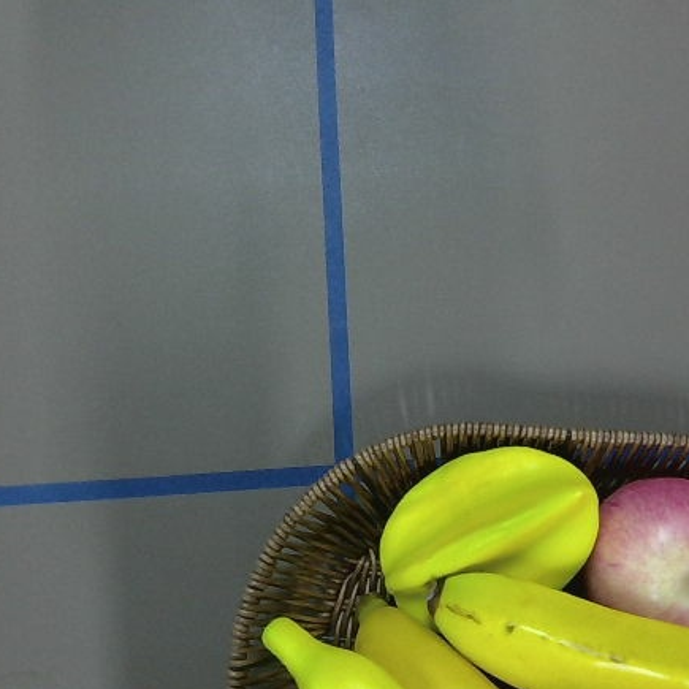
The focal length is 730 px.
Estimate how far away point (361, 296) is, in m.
0.396
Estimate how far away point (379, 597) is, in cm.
35.0
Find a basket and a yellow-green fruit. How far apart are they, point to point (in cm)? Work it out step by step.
Basket: pixel (303, 551), depth ≈ 34.9 cm
Yellow-green fruit: pixel (488, 517), depth ≈ 31.3 cm
Difference in the image plane ≈ 8.7 cm
Depth difference = 34.9 - 31.3 = 3.6 cm
Straight-line distance = sqrt(difference in the image plane^2 + depth difference^2) = sqrt(8.7^2 + 3.6^2) = 9.4 cm
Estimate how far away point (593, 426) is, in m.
0.390
